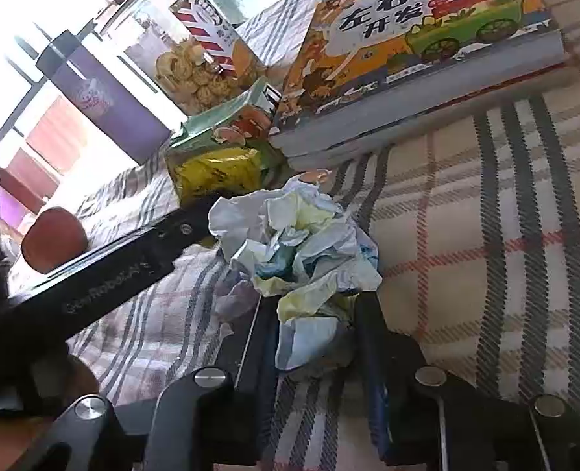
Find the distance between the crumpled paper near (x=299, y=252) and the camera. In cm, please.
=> Approximately 10.6 cm.
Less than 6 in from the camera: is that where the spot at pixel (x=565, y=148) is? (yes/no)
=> Yes.
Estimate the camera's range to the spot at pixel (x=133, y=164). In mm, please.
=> Approximately 534 mm.
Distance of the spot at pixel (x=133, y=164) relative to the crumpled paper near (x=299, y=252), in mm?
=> Approximately 495 mm.
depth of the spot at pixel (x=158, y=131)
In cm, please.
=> Approximately 48.2 cm.
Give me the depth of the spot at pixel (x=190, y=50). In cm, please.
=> Approximately 32.9 cm.
